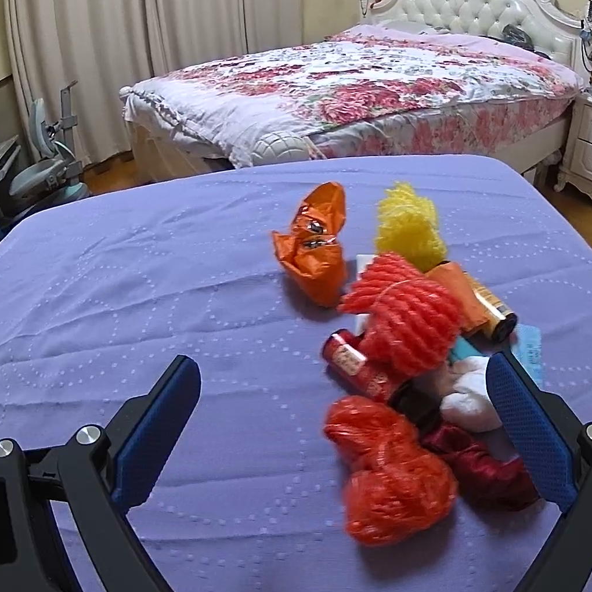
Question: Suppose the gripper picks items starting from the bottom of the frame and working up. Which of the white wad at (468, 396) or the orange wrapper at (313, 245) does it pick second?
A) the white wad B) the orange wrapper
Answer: B

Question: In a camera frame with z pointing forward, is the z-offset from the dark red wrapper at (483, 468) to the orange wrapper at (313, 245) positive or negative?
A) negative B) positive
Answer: B

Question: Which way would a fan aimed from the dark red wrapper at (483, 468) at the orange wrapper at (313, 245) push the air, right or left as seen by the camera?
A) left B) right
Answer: A

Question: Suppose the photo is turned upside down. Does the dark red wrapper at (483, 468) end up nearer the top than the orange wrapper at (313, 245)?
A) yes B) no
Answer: A

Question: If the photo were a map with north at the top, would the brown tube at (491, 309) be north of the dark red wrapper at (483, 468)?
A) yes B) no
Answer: A

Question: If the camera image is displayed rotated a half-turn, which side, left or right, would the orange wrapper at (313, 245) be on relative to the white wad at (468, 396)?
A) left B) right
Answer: B

